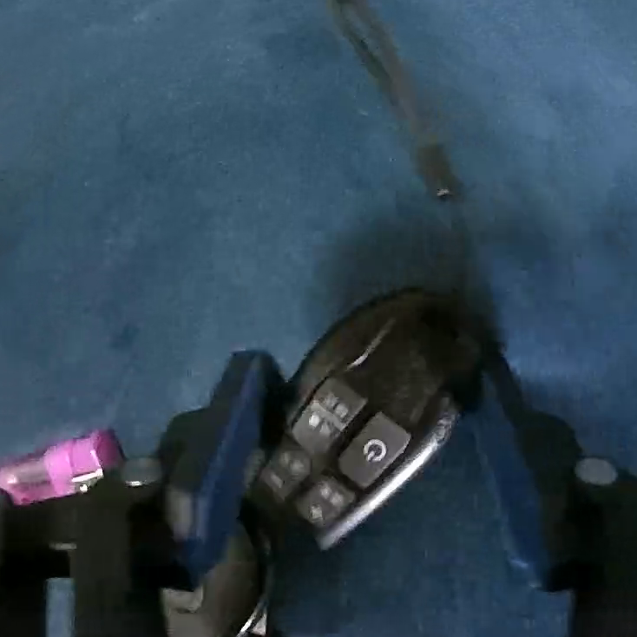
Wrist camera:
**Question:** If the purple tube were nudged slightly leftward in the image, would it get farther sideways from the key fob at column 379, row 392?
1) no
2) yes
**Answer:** 2

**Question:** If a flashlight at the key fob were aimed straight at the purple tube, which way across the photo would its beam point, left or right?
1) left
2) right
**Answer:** 1

